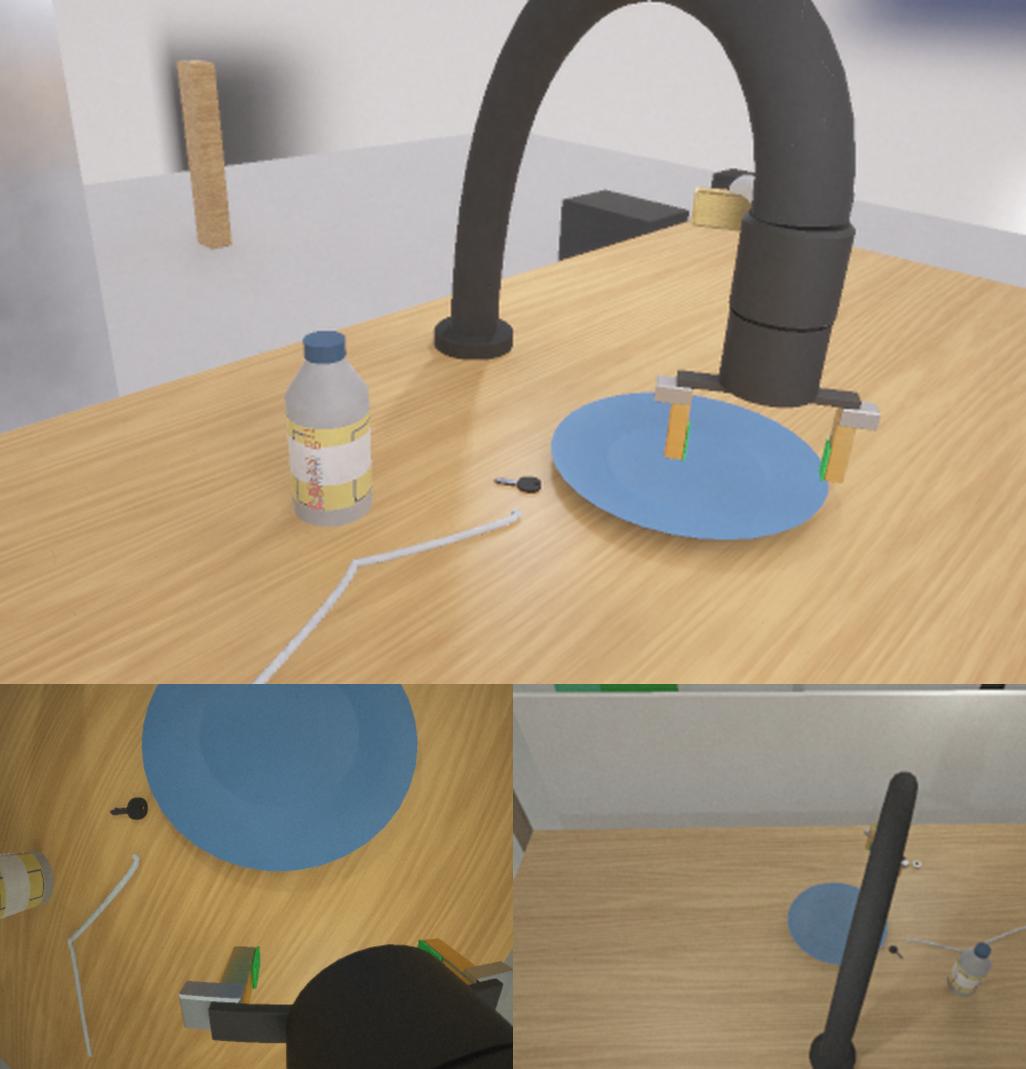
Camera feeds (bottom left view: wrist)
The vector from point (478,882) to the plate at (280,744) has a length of 22.5 cm.
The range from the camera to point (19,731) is 24.0 cm.
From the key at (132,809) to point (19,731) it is 21.8 cm.
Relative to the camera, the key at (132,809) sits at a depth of 23.7 cm.
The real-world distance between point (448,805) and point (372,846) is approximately 8.5 cm.
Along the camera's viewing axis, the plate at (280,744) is 21.7 cm out.
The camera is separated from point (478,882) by 22.1 cm.
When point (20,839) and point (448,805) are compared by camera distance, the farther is point (20,839).
